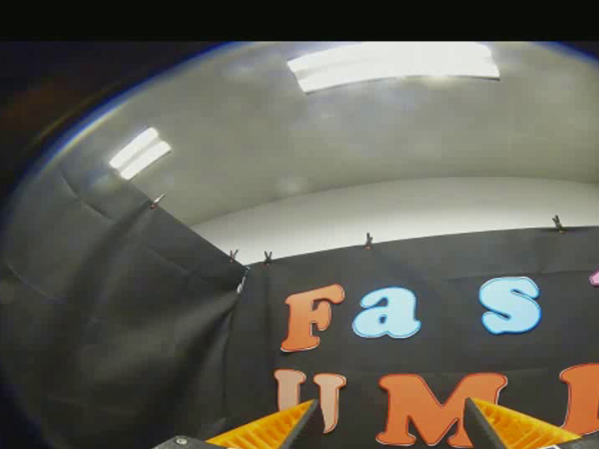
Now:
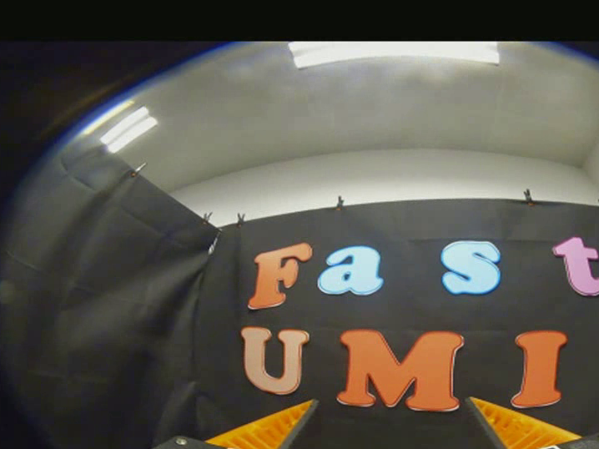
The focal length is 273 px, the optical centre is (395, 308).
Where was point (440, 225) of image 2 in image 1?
[473, 261]
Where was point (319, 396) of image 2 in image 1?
[358, 436]
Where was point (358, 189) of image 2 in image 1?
[386, 224]
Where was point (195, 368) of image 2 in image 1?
[226, 408]
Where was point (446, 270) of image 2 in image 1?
[485, 310]
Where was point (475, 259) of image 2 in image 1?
[514, 296]
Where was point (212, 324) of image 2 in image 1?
[243, 364]
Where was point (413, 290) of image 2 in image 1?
[452, 331]
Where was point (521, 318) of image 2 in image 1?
[563, 353]
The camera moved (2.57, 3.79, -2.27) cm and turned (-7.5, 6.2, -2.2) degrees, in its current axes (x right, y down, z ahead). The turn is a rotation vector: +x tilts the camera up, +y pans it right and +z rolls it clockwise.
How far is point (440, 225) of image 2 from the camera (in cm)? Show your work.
Same point in image 1: (473, 261)
Lens distortion: too large to triangulate
Depth ≈ 86.9 cm
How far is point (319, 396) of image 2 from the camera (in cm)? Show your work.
Same point in image 1: (358, 436)
Lens distortion: too large to triangulate
Depth ≈ 73.8 cm
